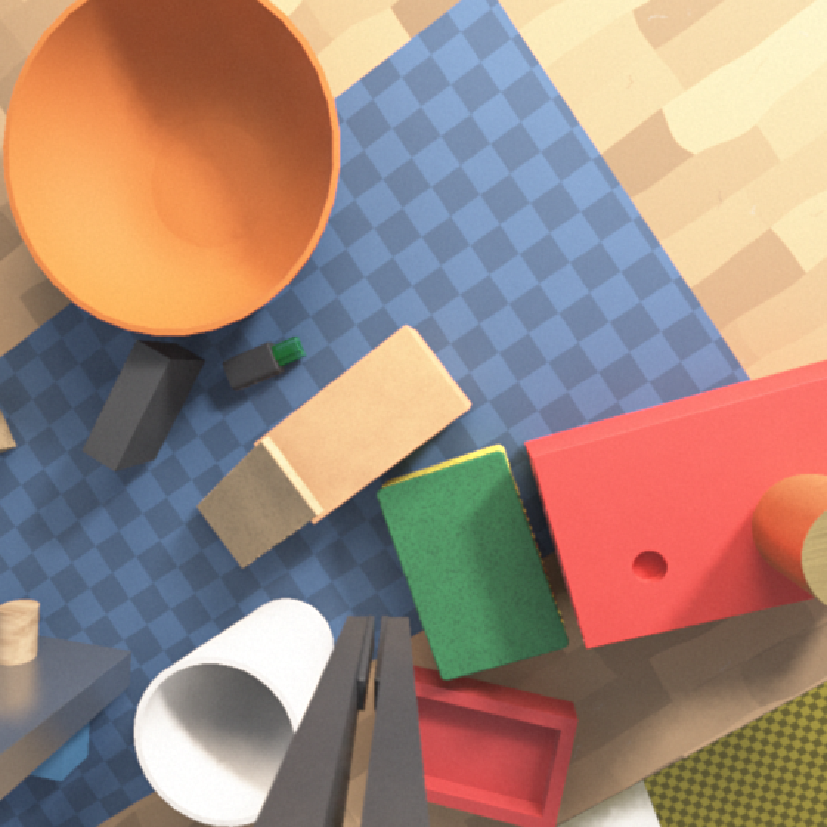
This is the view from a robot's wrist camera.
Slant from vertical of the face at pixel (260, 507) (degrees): 57
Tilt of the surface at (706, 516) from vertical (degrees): 90
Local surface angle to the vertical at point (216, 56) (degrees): 48
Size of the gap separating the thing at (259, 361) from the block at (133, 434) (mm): 14
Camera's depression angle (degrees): 82
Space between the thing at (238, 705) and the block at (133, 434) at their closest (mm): 101
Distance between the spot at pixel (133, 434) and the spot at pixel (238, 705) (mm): 155
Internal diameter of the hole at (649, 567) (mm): 15
